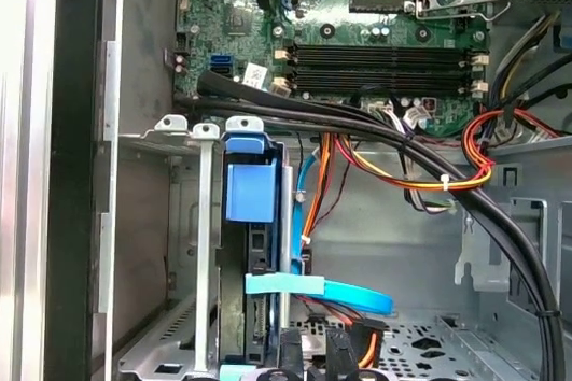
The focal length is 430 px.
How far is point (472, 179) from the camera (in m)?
0.252
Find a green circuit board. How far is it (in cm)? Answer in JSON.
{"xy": [220, 18], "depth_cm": 34.1}
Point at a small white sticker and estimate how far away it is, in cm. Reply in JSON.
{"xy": [253, 78], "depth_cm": 27.0}
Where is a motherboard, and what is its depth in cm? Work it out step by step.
Pixel: (296, 9)
Edges: (177, 16), (486, 27)
Size in pixels = sqrt((486 - 177)**2 + (27 - 16)**2) = 309 px
True size ~ 24.6 cm
Depth = focal length * true size / size in pixels = 430 * 24.6 / 309 = 34.2 cm
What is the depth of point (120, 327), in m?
0.242
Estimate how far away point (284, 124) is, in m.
0.266
